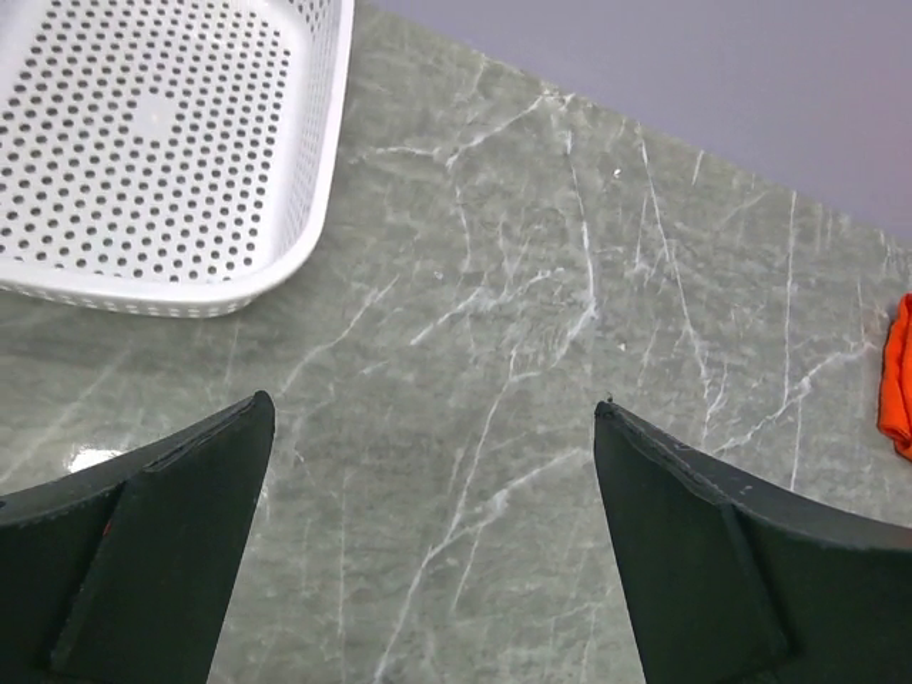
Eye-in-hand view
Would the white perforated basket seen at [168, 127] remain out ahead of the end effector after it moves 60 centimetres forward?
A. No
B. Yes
A
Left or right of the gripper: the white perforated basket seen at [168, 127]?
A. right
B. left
B
